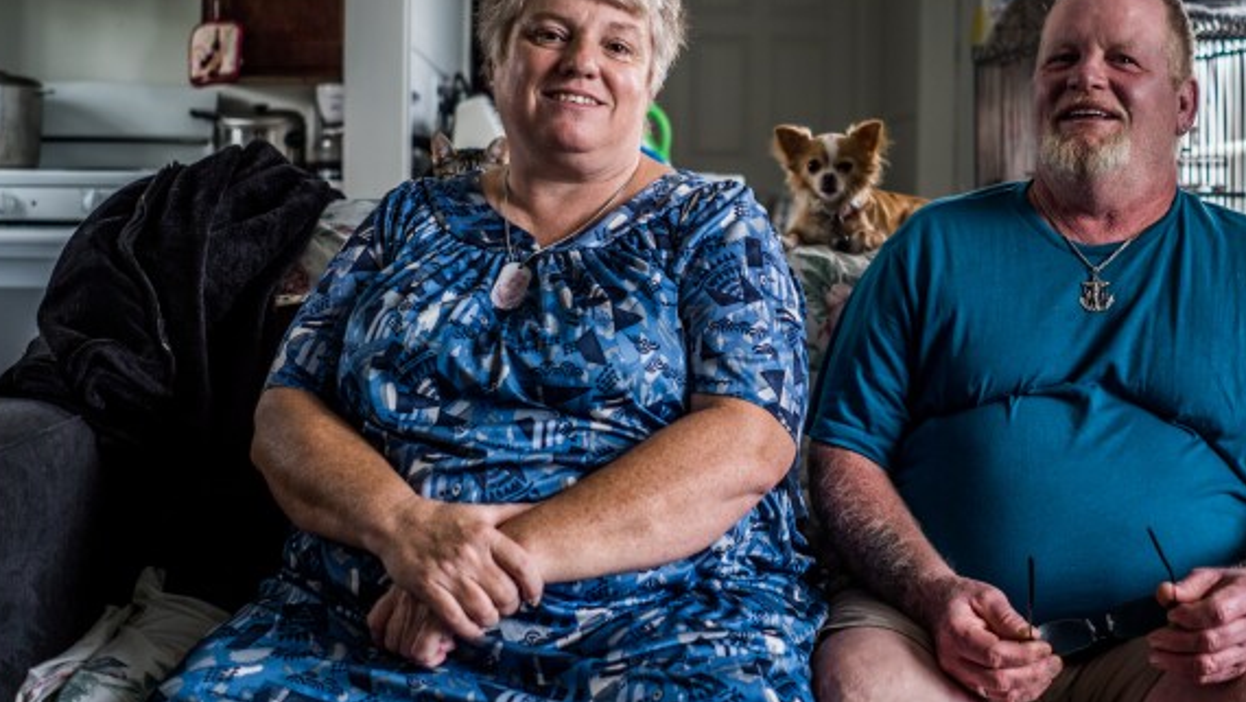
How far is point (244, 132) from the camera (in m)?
4.469
